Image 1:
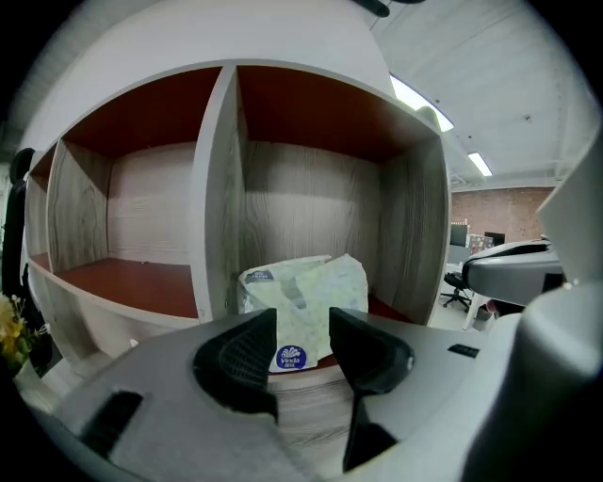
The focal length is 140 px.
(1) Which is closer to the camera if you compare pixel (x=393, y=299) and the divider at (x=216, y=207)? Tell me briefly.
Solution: Going with the divider at (x=216, y=207).
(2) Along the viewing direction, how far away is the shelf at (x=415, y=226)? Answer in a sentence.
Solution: It's roughly 17.7 cm from the lens.
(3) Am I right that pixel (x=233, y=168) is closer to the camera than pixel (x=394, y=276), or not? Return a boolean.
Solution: True
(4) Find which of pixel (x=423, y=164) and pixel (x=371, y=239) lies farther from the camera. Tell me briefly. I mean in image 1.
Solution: pixel (x=371, y=239)
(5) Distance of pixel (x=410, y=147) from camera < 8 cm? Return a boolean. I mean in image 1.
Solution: False
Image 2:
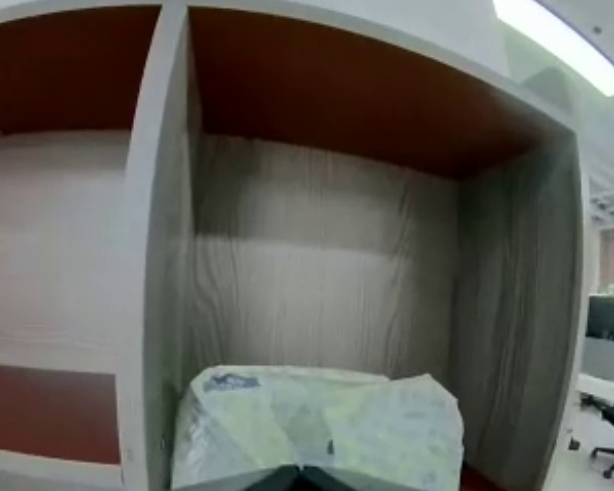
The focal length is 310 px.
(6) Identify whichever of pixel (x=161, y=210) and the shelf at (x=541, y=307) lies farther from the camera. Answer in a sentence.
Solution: That would be the shelf at (x=541, y=307).
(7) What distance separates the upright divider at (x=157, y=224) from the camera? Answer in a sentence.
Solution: The upright divider at (x=157, y=224) sits about 12.0 cm away.
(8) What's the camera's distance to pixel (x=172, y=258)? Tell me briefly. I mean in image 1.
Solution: 18.2 cm, roughly.
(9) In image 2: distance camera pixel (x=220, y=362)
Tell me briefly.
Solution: Estimated at 22.7 cm.
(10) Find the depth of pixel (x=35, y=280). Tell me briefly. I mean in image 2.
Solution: Depth: 20.3 cm.
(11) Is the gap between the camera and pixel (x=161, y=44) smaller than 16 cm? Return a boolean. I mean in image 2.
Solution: True
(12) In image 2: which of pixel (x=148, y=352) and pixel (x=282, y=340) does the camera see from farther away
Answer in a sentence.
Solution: Pixel (x=282, y=340) is the more distant one.
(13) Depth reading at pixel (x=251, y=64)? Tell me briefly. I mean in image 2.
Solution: 16.9 cm, roughly.
